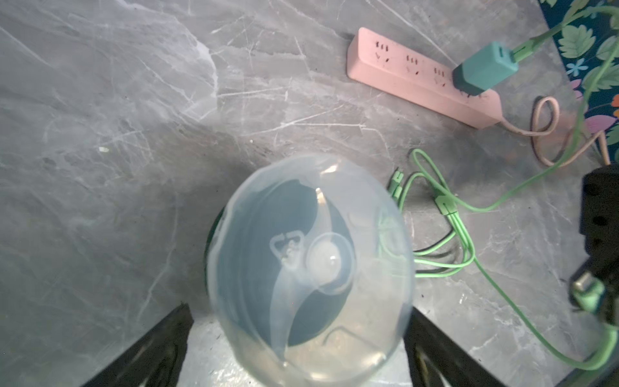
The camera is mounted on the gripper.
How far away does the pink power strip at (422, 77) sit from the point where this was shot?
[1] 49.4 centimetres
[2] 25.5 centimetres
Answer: [2]
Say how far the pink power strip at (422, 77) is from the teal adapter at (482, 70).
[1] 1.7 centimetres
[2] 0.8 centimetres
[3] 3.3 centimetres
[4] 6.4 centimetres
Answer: [4]
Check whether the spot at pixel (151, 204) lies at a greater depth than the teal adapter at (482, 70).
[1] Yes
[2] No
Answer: [2]
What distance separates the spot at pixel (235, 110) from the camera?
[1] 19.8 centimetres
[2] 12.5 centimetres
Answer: [1]
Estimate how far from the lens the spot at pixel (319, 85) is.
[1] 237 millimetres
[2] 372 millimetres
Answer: [1]
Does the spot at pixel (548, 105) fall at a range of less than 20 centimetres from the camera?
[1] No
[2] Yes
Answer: [1]
